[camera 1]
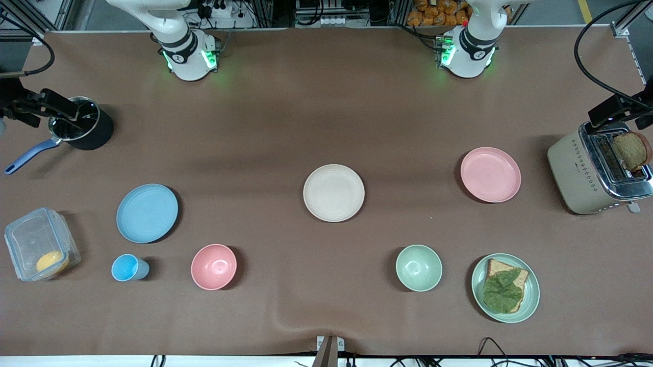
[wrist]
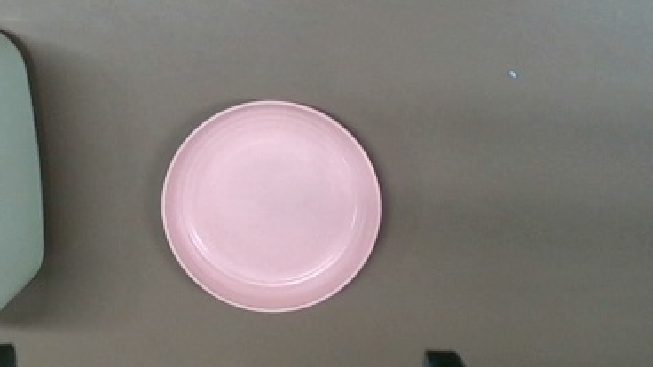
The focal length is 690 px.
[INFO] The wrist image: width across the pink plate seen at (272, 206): 20.2 cm
